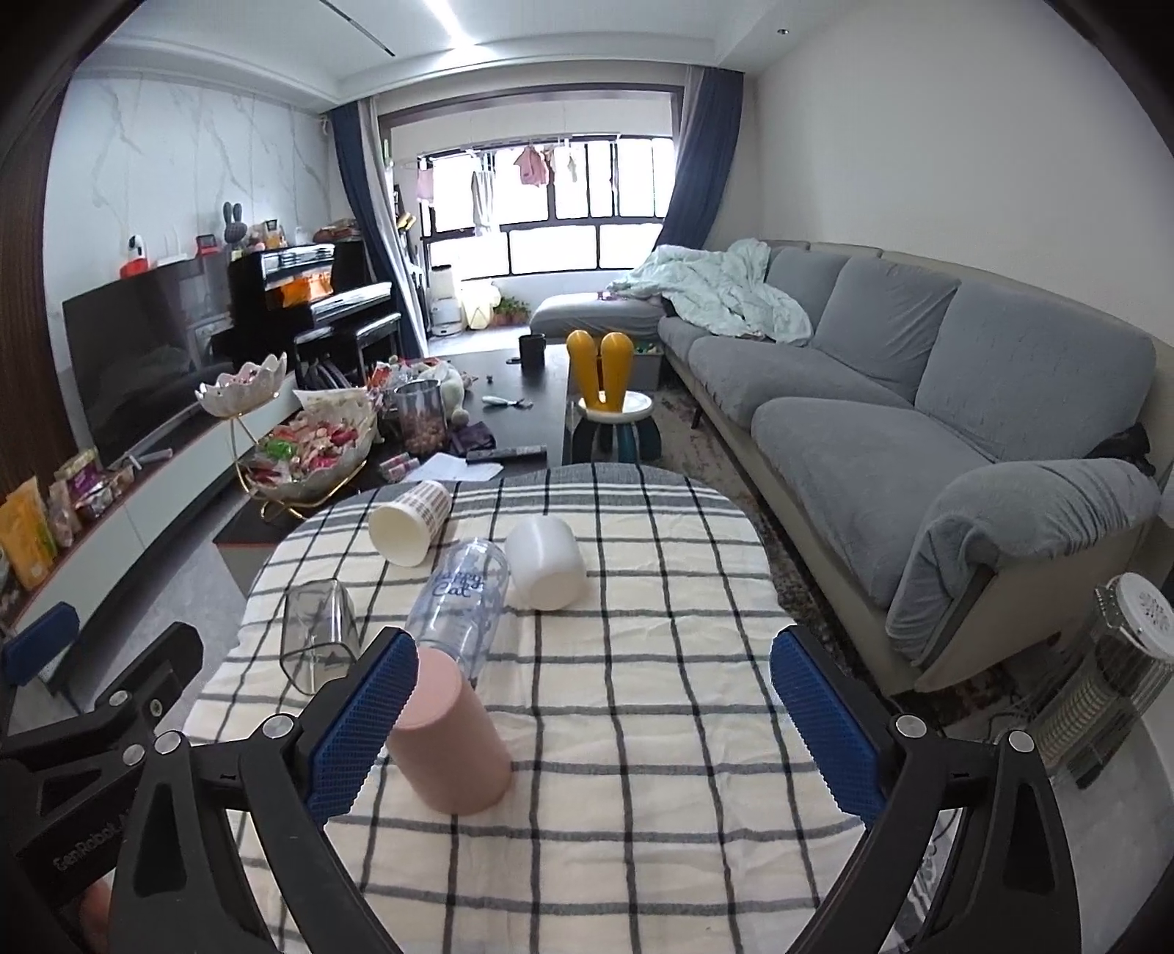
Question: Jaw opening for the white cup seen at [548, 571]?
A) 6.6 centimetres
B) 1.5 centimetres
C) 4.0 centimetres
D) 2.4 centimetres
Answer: A

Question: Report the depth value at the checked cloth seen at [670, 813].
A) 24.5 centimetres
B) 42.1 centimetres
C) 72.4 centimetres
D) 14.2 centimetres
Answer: A

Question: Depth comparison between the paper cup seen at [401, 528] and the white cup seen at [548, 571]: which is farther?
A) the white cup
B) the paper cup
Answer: B

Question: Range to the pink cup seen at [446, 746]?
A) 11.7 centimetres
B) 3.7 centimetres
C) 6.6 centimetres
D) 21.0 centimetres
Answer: D

